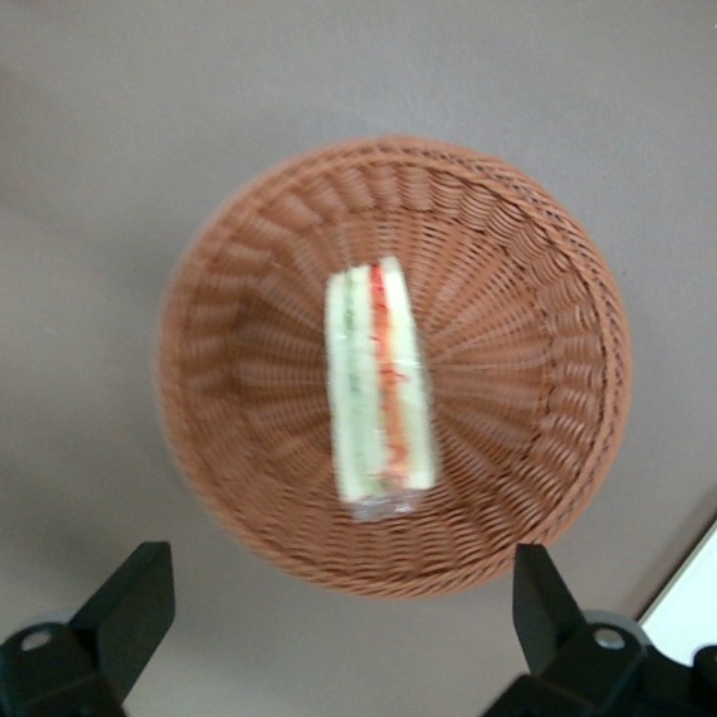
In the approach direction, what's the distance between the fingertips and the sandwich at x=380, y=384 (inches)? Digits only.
6.1
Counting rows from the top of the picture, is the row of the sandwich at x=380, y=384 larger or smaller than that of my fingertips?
Smaller.
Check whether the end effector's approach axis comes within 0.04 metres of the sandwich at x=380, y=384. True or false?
True.
